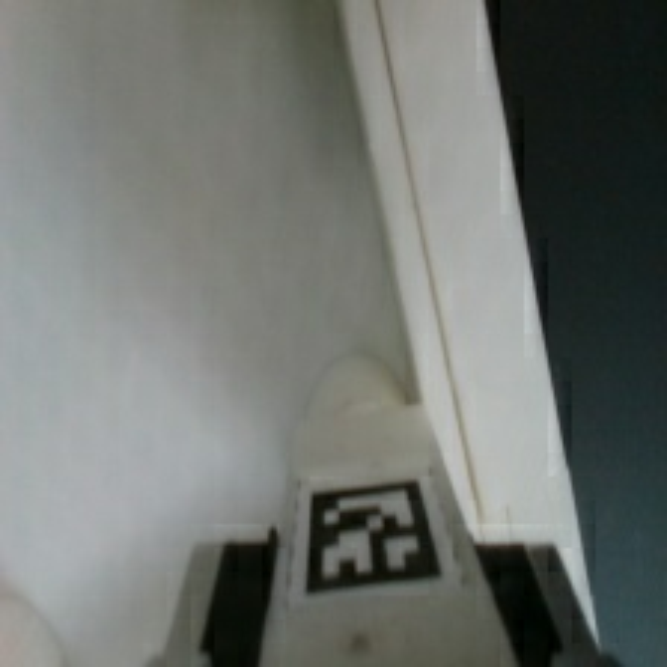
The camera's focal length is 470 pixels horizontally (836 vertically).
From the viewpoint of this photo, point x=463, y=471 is 11.3 cm away.
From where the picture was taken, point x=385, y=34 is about 10.0 cm away.
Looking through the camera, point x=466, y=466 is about 11.3 cm away.
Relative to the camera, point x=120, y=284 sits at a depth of 13.1 cm.
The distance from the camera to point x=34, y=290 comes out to 13.1 cm.
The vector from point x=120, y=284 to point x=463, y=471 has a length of 9.6 cm.
